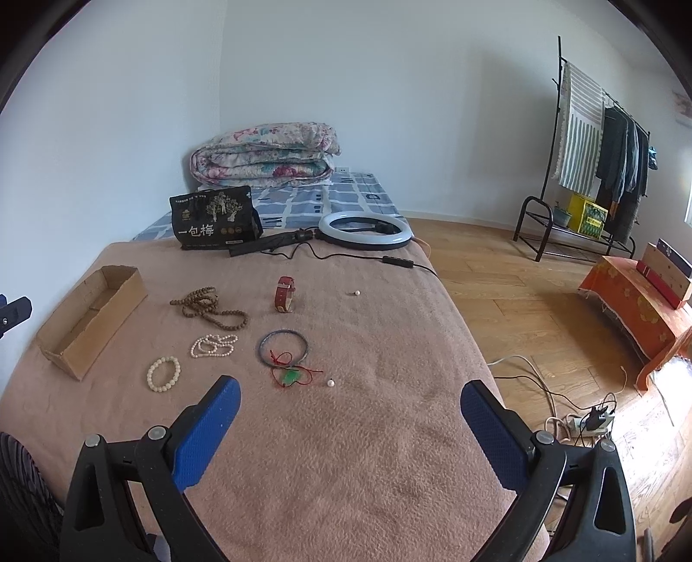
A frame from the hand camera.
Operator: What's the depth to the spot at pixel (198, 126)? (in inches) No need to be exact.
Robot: 42
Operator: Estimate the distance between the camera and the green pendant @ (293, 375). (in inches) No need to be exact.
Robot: 13
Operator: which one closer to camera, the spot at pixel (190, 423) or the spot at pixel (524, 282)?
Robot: spot at pixel (190, 423)
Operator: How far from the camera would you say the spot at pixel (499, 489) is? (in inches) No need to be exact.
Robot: 8
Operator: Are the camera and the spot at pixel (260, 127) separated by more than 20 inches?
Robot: Yes
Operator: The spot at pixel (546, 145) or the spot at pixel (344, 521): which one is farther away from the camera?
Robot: spot at pixel (546, 145)
